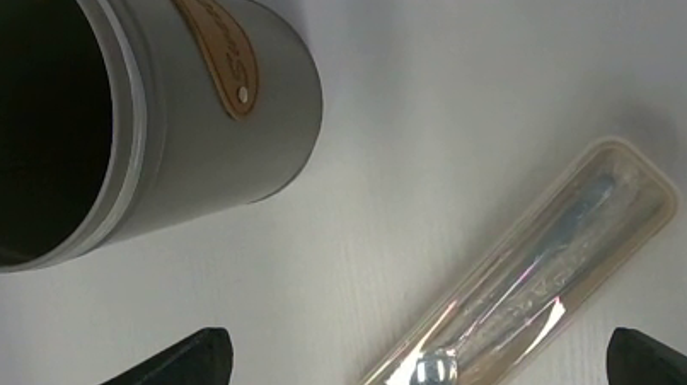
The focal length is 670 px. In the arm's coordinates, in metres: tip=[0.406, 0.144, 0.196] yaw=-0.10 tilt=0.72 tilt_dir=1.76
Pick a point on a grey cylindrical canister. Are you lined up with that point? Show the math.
Grey cylindrical canister: at (74, 103)
Spot straight below the gripper: (512, 230)
Gap right in the picture ≈ -0.198 m
Gap up in the picture ≈ 0.062 m
Picture right, in the arm's axes = (cos(yaw), sin(yaw)) = (cos(-0.10), sin(-0.10)) = (0.995, -0.100)
Picture up, in the arm's axes = (-sin(yaw), cos(yaw)) = (0.100, 0.995)
Move = gap right · picture right + gap up · picture up = -0.198 · (0.995, -0.100) + 0.062 · (0.100, 0.995) = (-0.191, 0.081) m
Target = tip + move = (0.406, 0.144) + (-0.191, 0.081) = (0.215, 0.225) m
Length of the move = √((-0.191)² + 0.081²) = 0.207 m
Lined up (within 0.02 m)? 0.207 ≥ 0.02, so no
